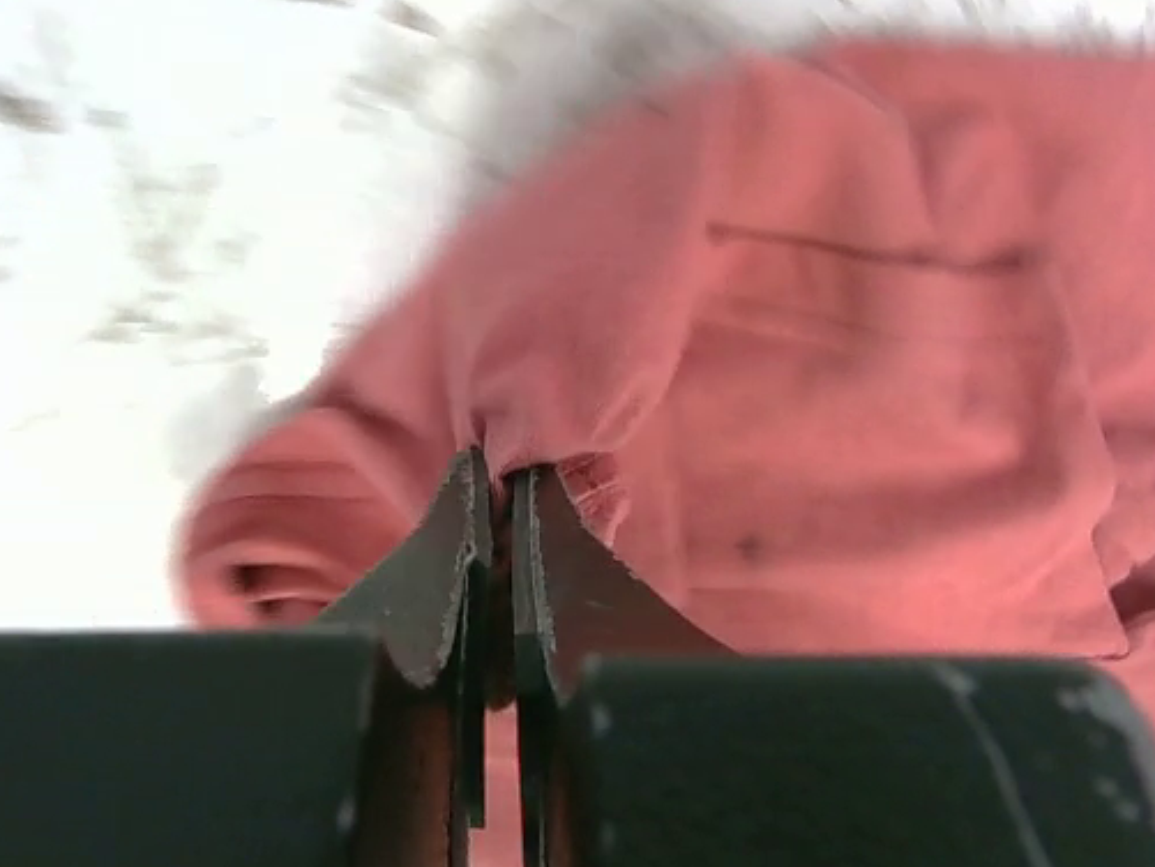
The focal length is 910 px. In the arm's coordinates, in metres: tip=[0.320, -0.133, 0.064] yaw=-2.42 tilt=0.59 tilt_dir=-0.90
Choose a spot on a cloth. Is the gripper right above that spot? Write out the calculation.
Cloth: at (858, 323)
Going straight down, the gripper lands at: (503, 447)
Offset right in the image ≈ 0.076 m
Offset up in the image ≈ 0.014 m
Image right, in the arm's axes = (cos(yaw), sin(yaw)) = (cos(-2.42), sin(-2.42)) = (-0.751, -0.661)
Image up, in the arm's axes = (-sin(yaw), cos(yaw)) = (0.661, -0.751)
Move = offset right × image right + offset up × image up = 0.076 × (-0.751, -0.661) + 0.014 × (0.661, -0.751) = (-0.048, -0.061) m
New position = tip + move = (0.320, -0.133) + (-0.048, -0.061) = (0.272, -0.194) m
Distance to move = √((-0.048)² + (-0.061)²) = 0.078 m
Lined up (within 0.02 m)? 0.078 ≥ 0.02, so no
